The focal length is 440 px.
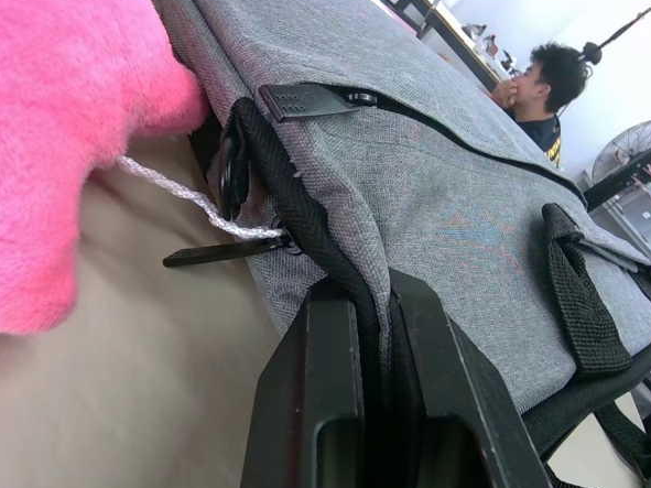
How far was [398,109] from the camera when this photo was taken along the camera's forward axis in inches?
5.49

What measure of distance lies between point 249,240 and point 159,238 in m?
0.041

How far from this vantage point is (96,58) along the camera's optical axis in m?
0.092

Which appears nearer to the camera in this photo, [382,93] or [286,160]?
[286,160]

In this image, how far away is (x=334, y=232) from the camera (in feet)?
0.275

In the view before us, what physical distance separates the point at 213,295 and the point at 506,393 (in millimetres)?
91

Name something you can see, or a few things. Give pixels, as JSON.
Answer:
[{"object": "white cord", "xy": [192, 196]}, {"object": "person", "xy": [541, 88]}]

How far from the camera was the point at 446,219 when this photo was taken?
12.8 cm

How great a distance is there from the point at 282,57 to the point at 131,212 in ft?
0.209

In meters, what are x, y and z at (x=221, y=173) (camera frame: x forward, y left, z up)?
(0.104, 0.025, 0.017)

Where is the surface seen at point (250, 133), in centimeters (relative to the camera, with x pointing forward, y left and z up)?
(10.0, 1.7, 2.5)

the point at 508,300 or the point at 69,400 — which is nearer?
the point at 69,400

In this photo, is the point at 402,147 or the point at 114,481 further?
the point at 402,147

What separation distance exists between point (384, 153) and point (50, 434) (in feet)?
0.332

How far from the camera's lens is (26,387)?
3.44 inches

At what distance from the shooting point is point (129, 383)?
101 mm

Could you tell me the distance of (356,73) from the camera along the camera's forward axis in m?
0.139

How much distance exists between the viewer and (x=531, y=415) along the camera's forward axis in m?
0.119
